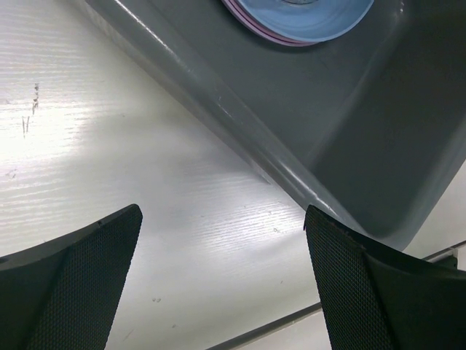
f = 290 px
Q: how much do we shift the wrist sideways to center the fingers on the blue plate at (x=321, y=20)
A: Right by 9.6 centimeters
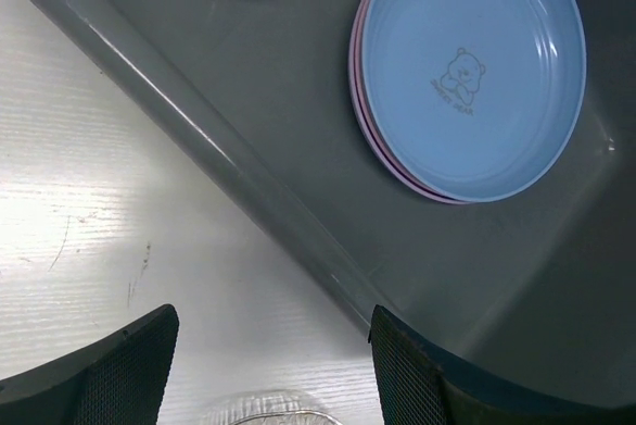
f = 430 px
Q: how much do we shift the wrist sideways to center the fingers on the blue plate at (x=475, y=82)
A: Right by 15.1 centimeters
